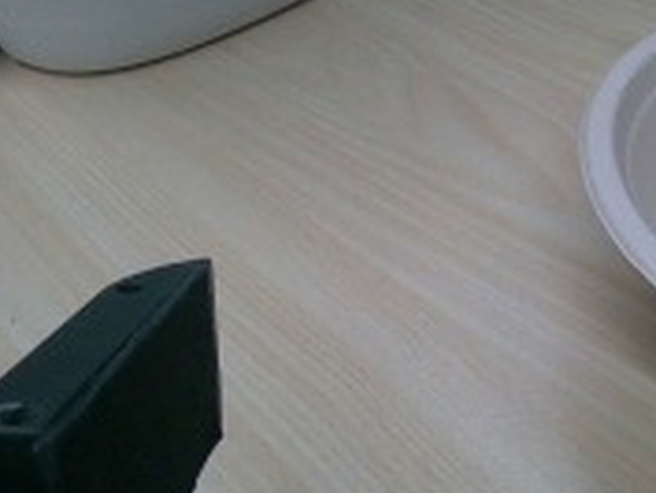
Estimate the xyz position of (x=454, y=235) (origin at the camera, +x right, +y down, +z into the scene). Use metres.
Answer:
(0.035, -0.003, 0.220)

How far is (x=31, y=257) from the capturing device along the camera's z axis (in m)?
0.238

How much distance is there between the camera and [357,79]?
0.277 metres

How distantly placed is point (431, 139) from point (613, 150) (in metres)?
0.087

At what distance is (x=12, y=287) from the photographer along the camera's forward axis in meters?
0.230

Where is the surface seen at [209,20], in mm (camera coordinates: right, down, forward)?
(-41, -81, 296)

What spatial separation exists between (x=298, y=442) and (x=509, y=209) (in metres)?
0.089

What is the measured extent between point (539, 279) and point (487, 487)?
2.36 inches

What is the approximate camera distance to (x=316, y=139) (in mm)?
258

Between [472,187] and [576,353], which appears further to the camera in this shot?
[472,187]

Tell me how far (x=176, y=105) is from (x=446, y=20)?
10.2 cm

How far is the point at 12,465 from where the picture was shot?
65mm

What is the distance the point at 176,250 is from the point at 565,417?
0.116 m

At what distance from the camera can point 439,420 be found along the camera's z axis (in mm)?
180

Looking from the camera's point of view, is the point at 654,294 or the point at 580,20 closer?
the point at 654,294

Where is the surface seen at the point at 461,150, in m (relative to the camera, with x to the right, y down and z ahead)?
(0.041, -0.030, 0.244)

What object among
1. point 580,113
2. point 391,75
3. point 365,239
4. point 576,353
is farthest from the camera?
point 391,75

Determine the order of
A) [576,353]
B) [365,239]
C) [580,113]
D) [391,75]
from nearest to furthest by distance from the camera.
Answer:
[576,353] < [365,239] < [580,113] < [391,75]

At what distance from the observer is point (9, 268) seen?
0.236 meters

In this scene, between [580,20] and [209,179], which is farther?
[580,20]

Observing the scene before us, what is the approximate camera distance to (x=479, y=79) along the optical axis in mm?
268

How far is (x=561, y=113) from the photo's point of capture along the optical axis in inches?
9.83

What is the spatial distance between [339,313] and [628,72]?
93mm
